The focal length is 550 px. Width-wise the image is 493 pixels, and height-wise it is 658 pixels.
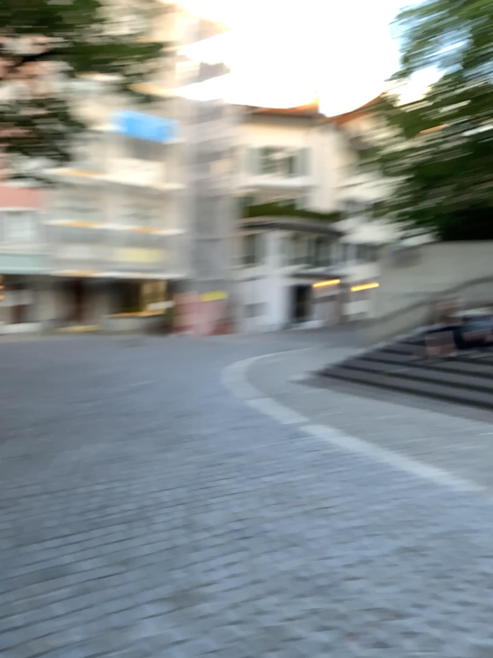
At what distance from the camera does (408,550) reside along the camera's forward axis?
11.1 ft

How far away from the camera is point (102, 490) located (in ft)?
13.8

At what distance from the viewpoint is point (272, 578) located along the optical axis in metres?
2.93

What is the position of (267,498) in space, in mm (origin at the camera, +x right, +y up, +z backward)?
(163, -1333, -4152)

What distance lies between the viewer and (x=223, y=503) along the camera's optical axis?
4020 mm

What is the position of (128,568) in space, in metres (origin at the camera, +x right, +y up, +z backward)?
(-0.64, -1.34, -2.99)

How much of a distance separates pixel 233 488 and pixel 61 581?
174 cm

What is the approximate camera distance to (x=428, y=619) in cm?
261

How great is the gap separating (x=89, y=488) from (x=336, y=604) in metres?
2.26

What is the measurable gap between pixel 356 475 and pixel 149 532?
2070 millimetres

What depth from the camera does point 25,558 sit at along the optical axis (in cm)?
309

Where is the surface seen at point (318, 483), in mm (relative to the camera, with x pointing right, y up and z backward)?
(603, -1335, -4555)

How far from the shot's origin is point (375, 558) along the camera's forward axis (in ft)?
10.7

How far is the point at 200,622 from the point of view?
8.16 ft

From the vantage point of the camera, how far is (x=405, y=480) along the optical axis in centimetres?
477
